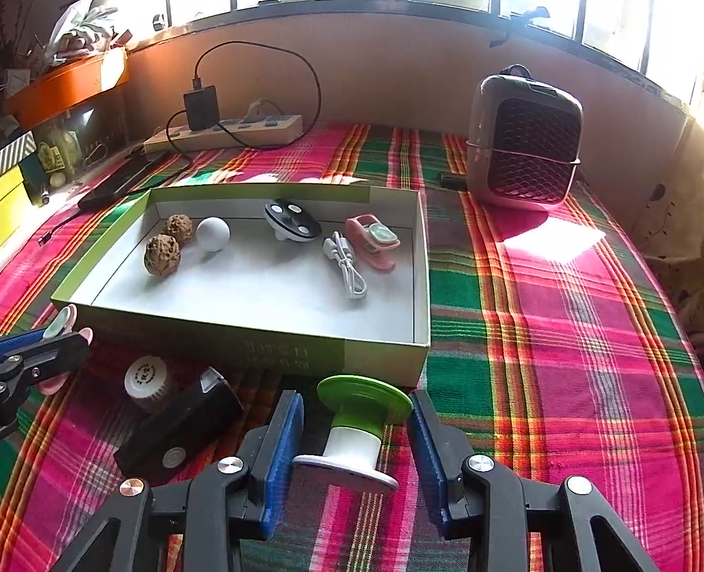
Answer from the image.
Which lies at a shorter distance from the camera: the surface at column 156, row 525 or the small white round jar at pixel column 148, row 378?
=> the surface at column 156, row 525
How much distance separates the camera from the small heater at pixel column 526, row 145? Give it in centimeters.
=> 26.0 centimeters
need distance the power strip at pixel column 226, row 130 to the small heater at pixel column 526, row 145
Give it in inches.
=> 15.1 inches
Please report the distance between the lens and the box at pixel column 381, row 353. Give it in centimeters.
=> 14.8 centimeters
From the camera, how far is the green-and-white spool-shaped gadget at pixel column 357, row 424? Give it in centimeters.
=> 9.9 centimeters
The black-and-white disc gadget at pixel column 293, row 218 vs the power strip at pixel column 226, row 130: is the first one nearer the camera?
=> yes
